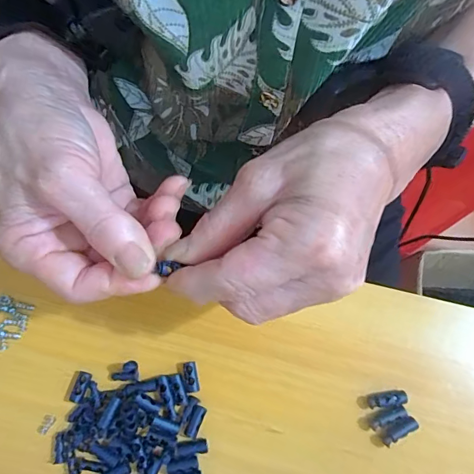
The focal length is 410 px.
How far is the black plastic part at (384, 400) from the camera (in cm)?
25.2
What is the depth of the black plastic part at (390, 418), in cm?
24.7
